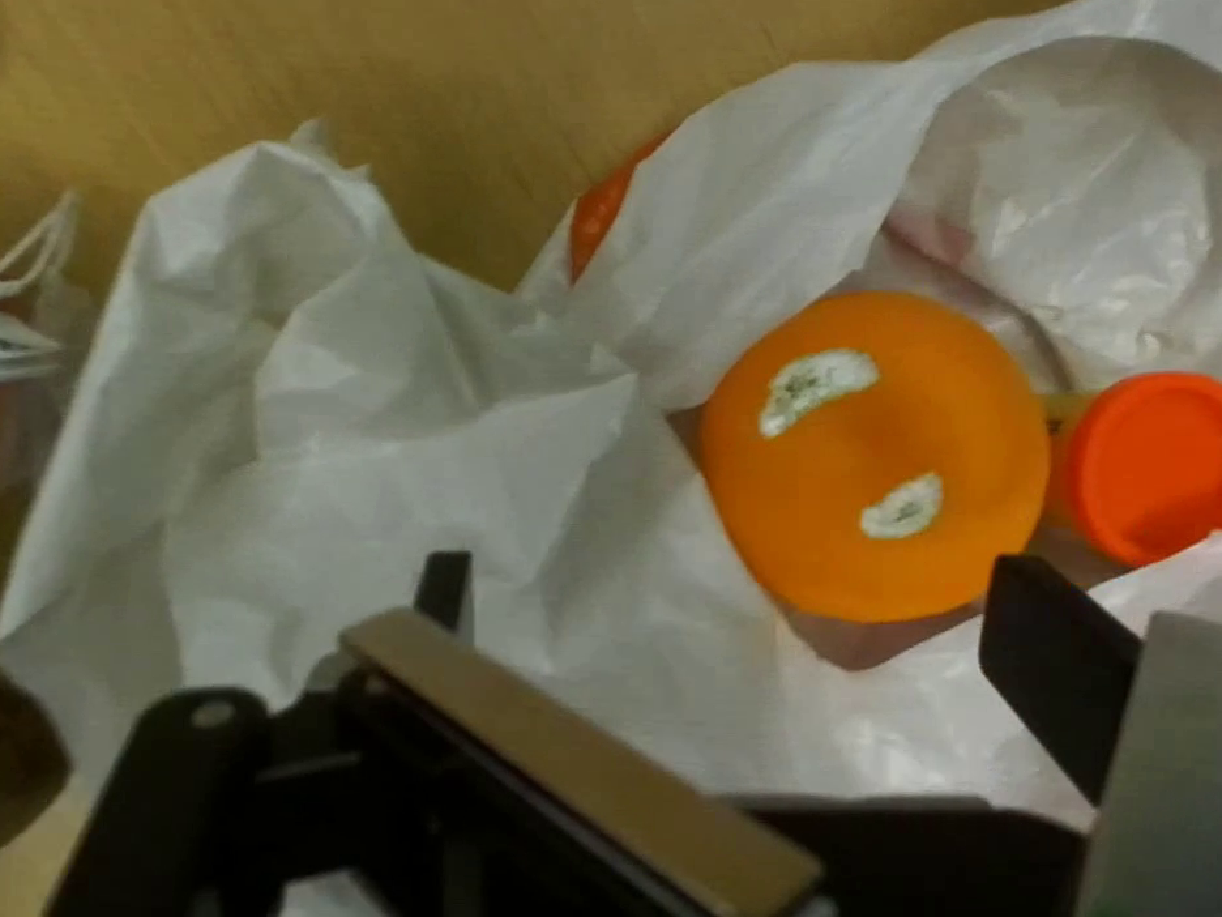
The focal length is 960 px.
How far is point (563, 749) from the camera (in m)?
0.090
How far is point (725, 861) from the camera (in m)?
0.074
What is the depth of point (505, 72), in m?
0.261
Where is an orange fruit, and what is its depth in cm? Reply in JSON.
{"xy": [876, 494], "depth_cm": 20.1}
